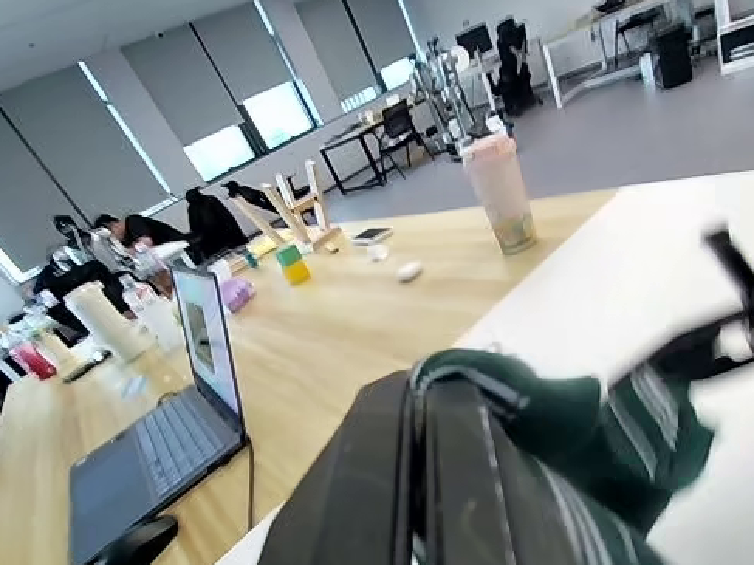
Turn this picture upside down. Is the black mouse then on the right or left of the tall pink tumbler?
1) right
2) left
1)
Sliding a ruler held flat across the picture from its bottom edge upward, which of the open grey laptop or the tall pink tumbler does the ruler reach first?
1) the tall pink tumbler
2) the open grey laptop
2)
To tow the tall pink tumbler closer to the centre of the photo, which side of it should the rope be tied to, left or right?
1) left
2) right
1)
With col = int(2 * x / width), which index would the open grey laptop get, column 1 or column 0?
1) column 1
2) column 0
2)
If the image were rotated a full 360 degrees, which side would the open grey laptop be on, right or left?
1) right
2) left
2)
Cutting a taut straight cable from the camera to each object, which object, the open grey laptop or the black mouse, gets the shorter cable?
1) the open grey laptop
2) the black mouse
2)
